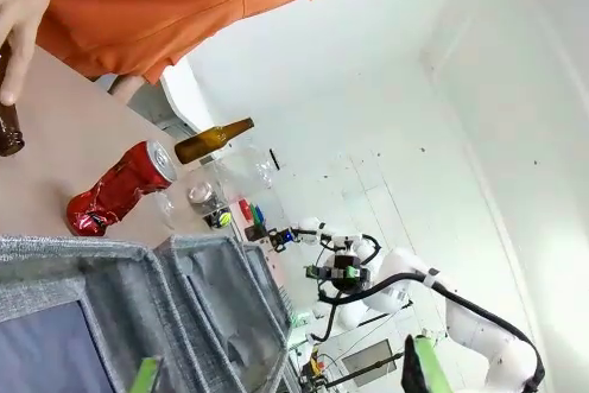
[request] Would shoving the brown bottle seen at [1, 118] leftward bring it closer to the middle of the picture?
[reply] No
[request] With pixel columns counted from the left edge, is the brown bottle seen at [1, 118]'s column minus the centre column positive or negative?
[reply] Negative
